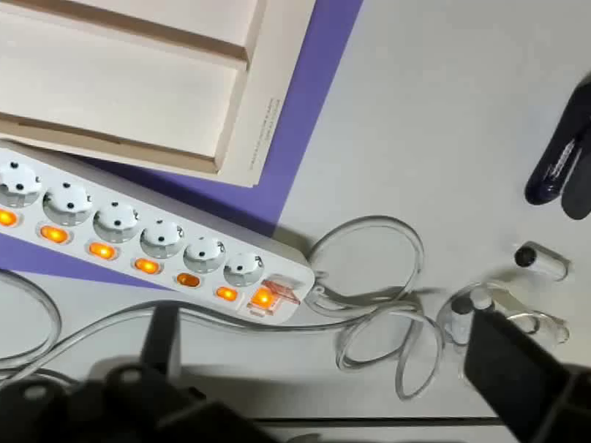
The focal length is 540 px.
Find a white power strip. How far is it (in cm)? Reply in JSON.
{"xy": [46, 199], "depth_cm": 45.0}
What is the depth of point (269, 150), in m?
0.484
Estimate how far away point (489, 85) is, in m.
0.493
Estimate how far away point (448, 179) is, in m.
0.541
